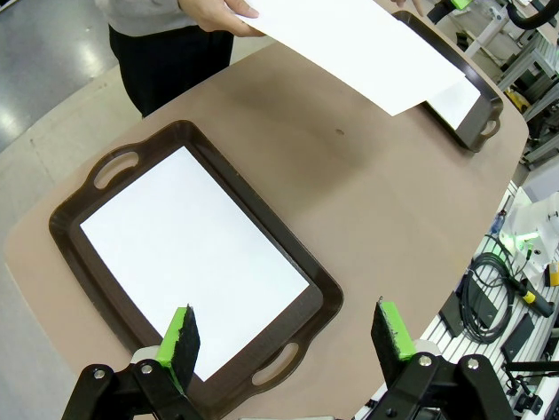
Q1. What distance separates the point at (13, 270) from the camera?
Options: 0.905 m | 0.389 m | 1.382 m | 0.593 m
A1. 0.389 m

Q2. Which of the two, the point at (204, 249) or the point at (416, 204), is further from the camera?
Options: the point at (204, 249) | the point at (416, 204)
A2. the point at (416, 204)

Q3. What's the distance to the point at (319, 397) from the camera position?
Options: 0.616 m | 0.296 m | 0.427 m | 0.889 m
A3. 0.427 m

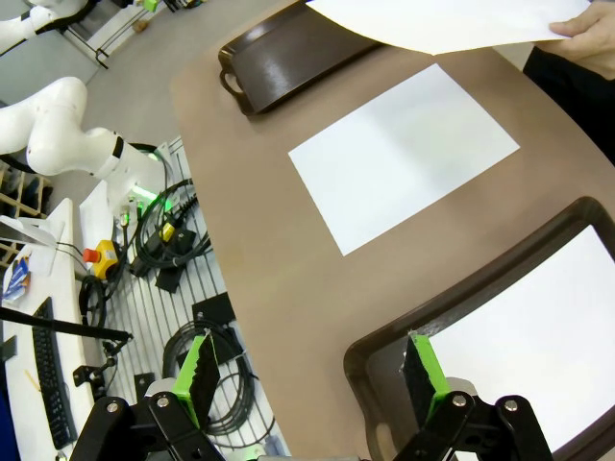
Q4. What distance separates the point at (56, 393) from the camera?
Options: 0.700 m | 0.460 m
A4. 0.700 m

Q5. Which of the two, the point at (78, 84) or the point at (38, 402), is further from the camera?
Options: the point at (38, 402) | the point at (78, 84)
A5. the point at (38, 402)

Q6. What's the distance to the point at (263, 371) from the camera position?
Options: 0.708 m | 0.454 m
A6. 0.454 m

